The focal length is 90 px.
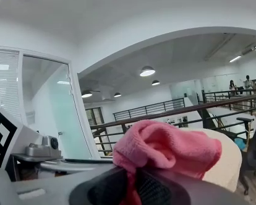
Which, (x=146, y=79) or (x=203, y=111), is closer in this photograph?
(x=203, y=111)

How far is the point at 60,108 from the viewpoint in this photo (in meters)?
2.09

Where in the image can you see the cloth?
(166, 146)

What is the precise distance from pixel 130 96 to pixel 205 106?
7063 millimetres

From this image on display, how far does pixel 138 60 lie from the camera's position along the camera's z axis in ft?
17.68

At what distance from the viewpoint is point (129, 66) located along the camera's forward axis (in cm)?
576.5

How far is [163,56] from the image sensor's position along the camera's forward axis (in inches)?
212.27

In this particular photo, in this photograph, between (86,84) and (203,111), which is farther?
(86,84)

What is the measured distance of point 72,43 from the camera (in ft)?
6.81

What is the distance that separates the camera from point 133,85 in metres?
7.64

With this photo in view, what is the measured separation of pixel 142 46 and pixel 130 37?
28.8 cm

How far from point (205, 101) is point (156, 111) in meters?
4.20

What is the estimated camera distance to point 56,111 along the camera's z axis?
7.147 ft

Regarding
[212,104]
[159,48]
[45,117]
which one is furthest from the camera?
[159,48]

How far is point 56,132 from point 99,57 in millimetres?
2361

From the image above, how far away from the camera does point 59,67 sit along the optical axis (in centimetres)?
192.6

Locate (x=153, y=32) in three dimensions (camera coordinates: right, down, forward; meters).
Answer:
(0.441, -1.280, 1.504)

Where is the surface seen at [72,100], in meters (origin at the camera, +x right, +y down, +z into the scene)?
(-1.218, -0.083, 1.925)
